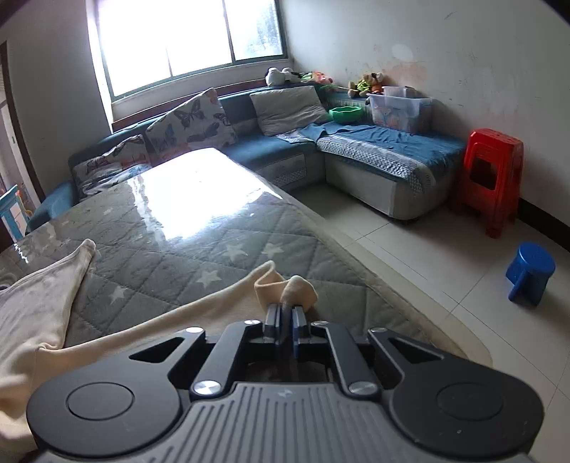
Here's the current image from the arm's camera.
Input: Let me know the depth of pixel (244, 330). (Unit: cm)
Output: 10cm.
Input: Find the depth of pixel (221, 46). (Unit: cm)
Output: 221cm.
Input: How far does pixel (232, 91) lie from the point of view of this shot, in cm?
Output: 217cm.
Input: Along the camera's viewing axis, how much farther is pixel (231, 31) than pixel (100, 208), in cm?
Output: 172cm.
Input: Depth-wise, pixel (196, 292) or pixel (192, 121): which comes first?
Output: Pixel (196, 292).
